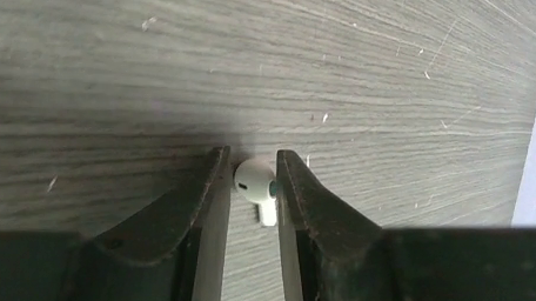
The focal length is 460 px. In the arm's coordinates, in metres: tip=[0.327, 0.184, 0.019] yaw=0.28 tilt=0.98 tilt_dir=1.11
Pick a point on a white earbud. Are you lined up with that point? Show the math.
White earbud: pixel (255, 181)
Spot straight below the gripper: (230, 152)
Error right in the image ≈ 0.005 m
Error up in the image ≈ -0.010 m
Image right, in the arm's axes = (cos(yaw), sin(yaw)) = (cos(0.28), sin(0.28)) = (0.961, 0.276)
Image up, in the arm's axes = (-sin(yaw), cos(yaw)) = (-0.276, 0.961)
Move = error right · image right + error up · image up = 0.005 · (0.961, 0.276) + (-0.010) · (-0.276, 0.961) = (0.008, -0.008) m
Target = tip + move = (0.327, 0.184) + (0.008, -0.008) = (0.335, 0.176) m
Distance to move = √(0.008² + (-0.008)²) = 0.011 m
Lined up (within 0.02 m)? 0.011 < 0.02, so yes
